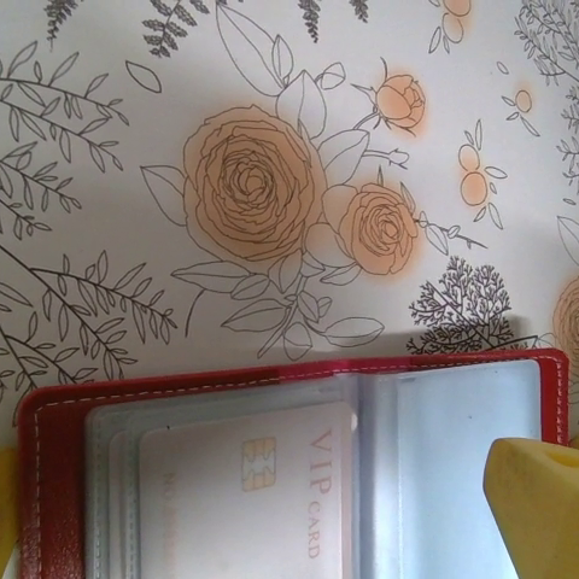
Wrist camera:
**Question:** How do I reposition the tool tip sideways and up or down so it's aimed at the pale pink credit card (metres)?
**Answer:** left by 0.002 and down by 0.013

**Question:** What's the offset between my fingertips and the red card holder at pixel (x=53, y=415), per axis of my own frame (metres)?
**Answer:** left by 0.041, up by 0.008 and forward by 0.004

